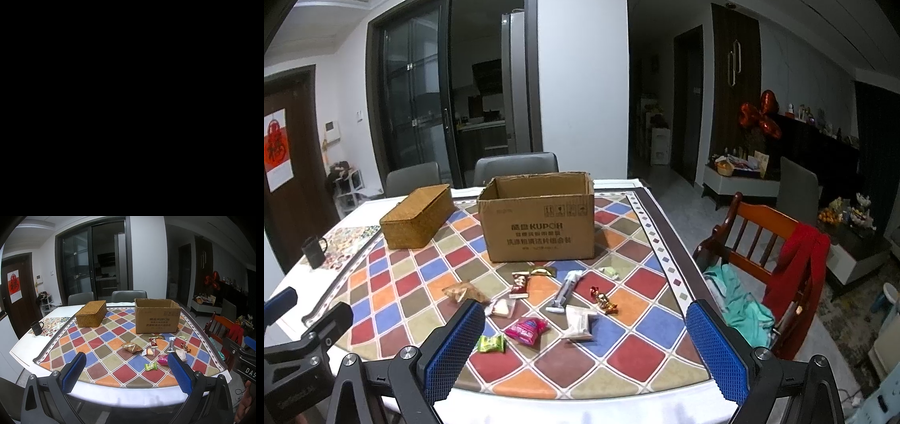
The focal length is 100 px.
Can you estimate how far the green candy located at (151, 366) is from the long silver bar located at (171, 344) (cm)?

Approx. 16.0 cm

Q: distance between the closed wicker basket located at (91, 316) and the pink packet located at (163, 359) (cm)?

Approx. 44.9 cm

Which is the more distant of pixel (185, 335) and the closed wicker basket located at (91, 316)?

The closed wicker basket located at (91, 316)

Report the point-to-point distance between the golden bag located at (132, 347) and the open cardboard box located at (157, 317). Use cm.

Approx. 19.1 cm

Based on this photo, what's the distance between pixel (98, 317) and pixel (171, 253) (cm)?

Approx. 389.1 cm

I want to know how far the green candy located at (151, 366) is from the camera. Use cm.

Approx. 33.0 cm

